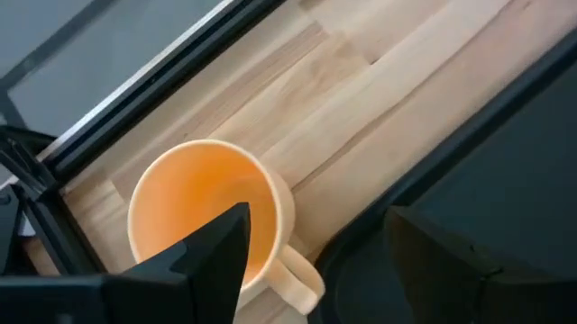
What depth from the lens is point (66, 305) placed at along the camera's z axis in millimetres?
36

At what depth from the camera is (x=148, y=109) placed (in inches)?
11.05

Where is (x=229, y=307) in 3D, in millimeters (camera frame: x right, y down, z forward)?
(-17, 40, 82)

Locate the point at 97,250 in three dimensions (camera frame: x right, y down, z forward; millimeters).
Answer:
(-180, 80, 269)

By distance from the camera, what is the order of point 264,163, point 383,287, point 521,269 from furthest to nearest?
1. point 264,163
2. point 383,287
3. point 521,269

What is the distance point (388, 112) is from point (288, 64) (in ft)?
0.35

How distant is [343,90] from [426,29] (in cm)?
9.7

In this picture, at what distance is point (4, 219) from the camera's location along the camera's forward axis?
0.25 m

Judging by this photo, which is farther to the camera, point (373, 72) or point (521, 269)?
point (373, 72)

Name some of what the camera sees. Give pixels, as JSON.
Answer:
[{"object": "mug", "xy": [187, 195]}]

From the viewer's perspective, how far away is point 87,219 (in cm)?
27.7

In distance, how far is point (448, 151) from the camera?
0.23 m

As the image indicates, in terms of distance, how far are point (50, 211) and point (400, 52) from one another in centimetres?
34.9

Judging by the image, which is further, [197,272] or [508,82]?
[508,82]

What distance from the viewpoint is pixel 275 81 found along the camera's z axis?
28.1 cm

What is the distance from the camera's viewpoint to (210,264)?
0.219 feet

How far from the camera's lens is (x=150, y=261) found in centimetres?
6.5

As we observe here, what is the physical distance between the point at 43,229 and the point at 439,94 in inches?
14.40
